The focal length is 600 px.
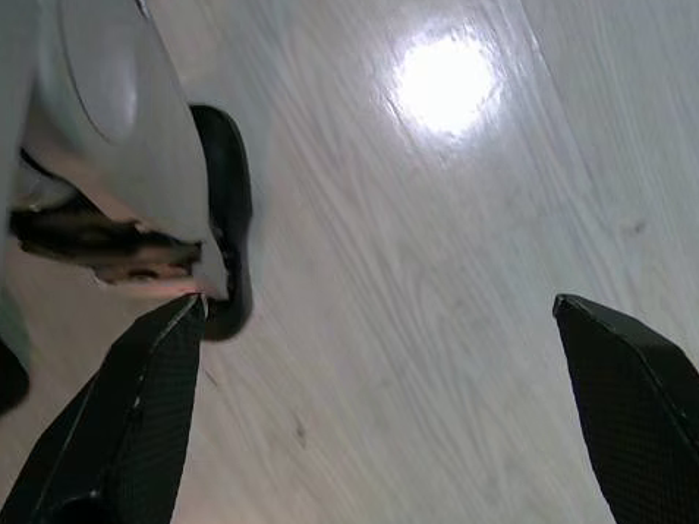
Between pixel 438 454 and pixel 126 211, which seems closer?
pixel 126 211

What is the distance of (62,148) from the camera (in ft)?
0.501

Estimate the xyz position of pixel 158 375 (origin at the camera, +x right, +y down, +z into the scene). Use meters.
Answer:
(-0.027, 0.016, 0.085)

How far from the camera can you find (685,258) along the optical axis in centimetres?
52.1

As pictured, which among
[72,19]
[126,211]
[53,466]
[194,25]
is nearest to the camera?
[53,466]

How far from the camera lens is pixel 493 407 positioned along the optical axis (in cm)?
54.4

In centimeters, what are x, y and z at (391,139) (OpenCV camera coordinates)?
(3.5, -10.1, 48.4)

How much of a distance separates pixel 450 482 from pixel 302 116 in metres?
0.358

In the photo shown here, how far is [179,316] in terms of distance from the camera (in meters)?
0.098

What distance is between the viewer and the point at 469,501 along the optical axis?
22.26 inches

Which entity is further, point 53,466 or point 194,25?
point 194,25

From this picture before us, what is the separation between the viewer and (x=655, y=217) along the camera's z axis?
0.510m

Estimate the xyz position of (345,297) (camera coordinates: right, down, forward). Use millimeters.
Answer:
(-4, 30, 512)

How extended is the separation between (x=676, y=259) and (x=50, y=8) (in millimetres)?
527

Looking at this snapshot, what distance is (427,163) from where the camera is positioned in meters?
0.490

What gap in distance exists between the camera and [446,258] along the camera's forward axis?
1.670ft

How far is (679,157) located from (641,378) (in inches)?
19.28

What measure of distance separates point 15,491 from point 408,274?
17.80 inches

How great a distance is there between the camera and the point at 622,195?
19.84 inches

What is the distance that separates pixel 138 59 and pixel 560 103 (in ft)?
1.279

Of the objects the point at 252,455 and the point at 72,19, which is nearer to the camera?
the point at 72,19

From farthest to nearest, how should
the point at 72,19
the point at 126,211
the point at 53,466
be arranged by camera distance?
the point at 126,211
the point at 72,19
the point at 53,466

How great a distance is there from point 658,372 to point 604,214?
1.520 feet
